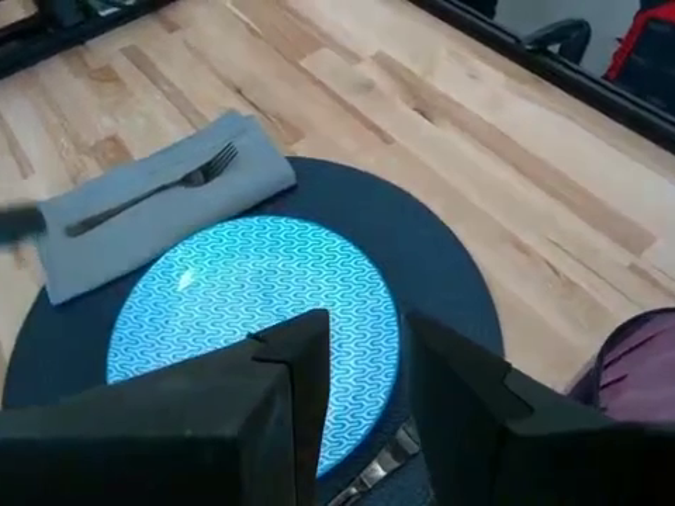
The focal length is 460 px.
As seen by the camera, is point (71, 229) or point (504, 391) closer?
point (504, 391)

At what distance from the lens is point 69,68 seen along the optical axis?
561 mm

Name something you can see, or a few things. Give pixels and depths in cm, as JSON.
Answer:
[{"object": "fork", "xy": [194, 179], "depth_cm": 44.2}]

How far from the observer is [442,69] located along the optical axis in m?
0.53

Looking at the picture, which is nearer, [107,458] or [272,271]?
[107,458]

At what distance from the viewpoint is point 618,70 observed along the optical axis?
1.56m

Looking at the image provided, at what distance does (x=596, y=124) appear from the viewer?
469 millimetres

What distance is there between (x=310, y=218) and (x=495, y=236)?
163 mm

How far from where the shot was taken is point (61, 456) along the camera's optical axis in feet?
0.11

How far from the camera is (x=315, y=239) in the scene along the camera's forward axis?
37.9 cm

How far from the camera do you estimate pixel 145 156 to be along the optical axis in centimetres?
47.1

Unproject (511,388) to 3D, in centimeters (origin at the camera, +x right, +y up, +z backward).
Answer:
(2.6, -2.0, -6.8)

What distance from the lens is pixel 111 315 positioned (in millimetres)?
367

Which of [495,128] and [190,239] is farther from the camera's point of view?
[495,128]

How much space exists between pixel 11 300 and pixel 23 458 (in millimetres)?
437

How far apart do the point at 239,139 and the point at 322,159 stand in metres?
0.09

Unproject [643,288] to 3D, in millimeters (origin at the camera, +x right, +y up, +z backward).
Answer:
(244, -29, -369)
